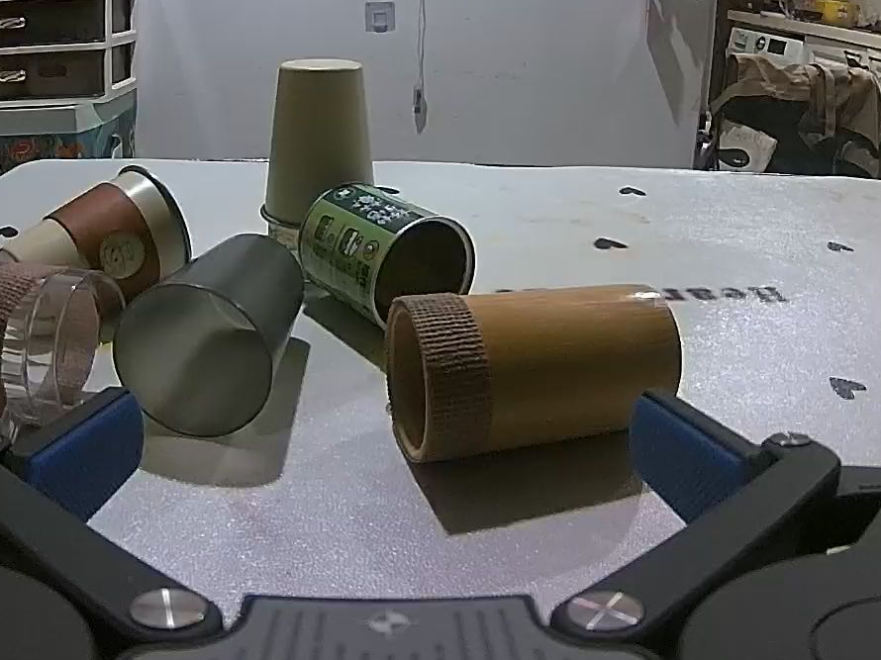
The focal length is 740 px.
In terms of the image's left and right, which way does the grey metal cup at x=198, y=346 go to reach the green printed tin at x=368, y=248?
Answer: Right
Is the brown bamboo cylinder cup at x=517, y=368 under 40 mm across? Write 1 for yes and 0 for no.
Answer: 0
Considering the location of the beige paper cup at x=319, y=149, what displacement along the camera's left/right, up/down and forward/back would the brown bamboo cylinder cup at x=517, y=368 need to reach it? (Unit: millimeters)
Answer: Left: 94 mm, then up: 104 mm, then forward: 183 mm
Toward the beige paper cup at x=319, y=149, does the grey metal cup at x=198, y=346 need to move up or down in the image?
Answer: Up
